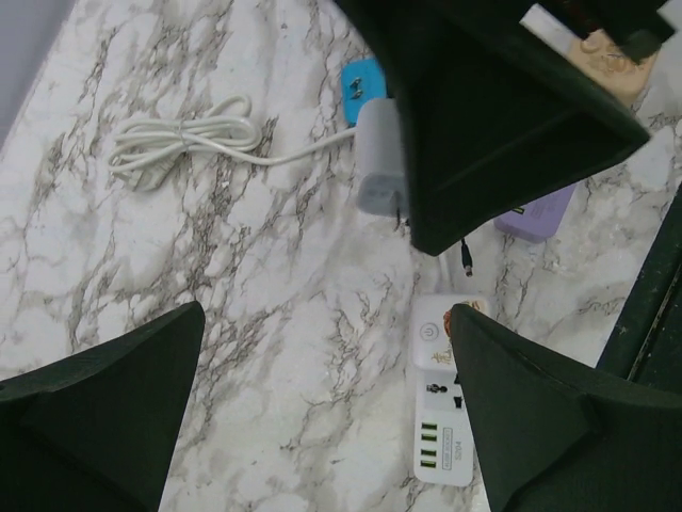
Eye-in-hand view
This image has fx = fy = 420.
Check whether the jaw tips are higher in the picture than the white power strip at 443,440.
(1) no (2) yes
(2)
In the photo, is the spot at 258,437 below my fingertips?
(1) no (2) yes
(2)
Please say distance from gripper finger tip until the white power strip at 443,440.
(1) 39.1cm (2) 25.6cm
(2)
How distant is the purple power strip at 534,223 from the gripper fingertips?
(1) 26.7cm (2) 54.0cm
(1)
